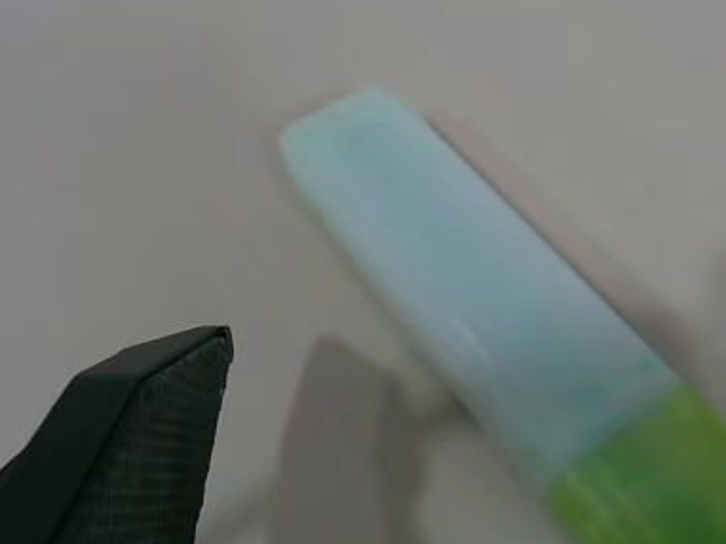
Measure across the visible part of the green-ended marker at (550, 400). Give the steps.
Actual size ≈ 2.6 cm
Edges: (498, 442), (635, 333)
Apparent size = sqrt((635 - 498)^2 + (442 - 333)^2) = 175 px
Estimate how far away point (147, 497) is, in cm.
7.3
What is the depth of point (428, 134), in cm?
13.6
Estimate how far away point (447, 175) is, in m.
0.130
